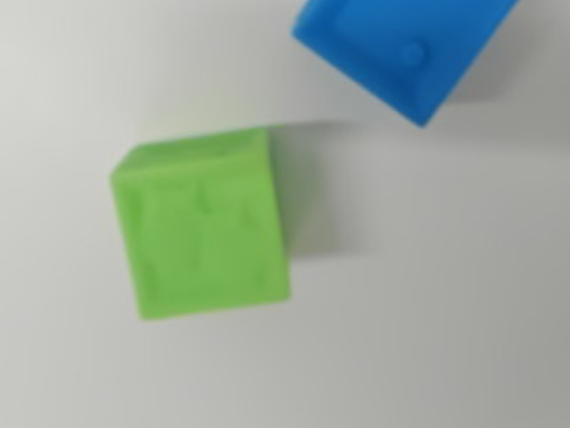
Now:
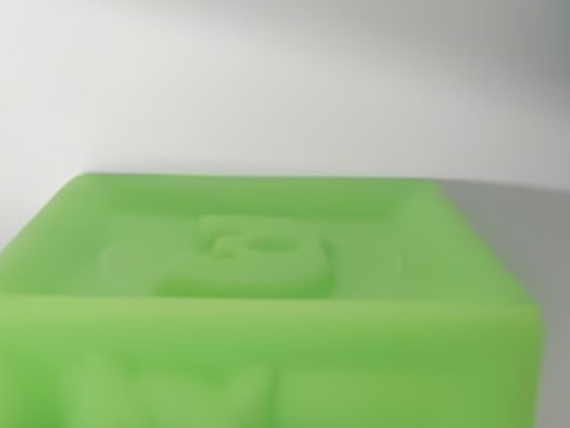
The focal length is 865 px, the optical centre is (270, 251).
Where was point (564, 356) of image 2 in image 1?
[334, 185]
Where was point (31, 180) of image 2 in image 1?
[117, 149]
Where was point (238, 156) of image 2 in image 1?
[192, 127]
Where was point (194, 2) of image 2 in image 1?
[166, 73]
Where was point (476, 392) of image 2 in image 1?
[255, 176]
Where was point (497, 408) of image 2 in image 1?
[262, 179]
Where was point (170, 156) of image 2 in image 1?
[167, 132]
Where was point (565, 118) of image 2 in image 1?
[311, 92]
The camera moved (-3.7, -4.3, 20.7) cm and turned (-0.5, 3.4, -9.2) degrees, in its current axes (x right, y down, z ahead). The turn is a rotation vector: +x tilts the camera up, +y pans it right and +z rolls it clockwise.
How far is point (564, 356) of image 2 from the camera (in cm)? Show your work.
Match in image 1: (334, 185)
Lens distortion: small
Without the rotation = (334, 185) rotated by (0.5, -3.4, 9.2) degrees = (293, 185)
Parallax in x = 293 − 564 = -271 px
Pixels from centre = 293 − 270 = 23 px
Depth = (focal length × move right − pixels from centre × move ahead) ÷ parallax = (865 × (-3.7) − 23 × 20.7) ÷ (-271) = (-3200.5 − 476.1) ÷ (-271) = -3676.6 ÷ (-271) = 13.6 cm
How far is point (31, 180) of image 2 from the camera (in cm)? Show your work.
Match in image 1: (117, 149)
Lens distortion: small
Without the rotation = (117, 149) rotated by (0.5, -3.4, 9.2) degrees = (83, 113)
Parallax in y = 113 − 180 = -67 px
Pixels from centre = 113 − 251 = -138 px
Depth = (focal length × move down − pixels from centre × move ahead) ÷ parallax = (865 × (-4.3) − (-138) × 20.7) ÷ (-67) = (-3719.5 − (-2856.6)) ÷ (-67) = -862.9 ÷ (-67) = 12.9 cm
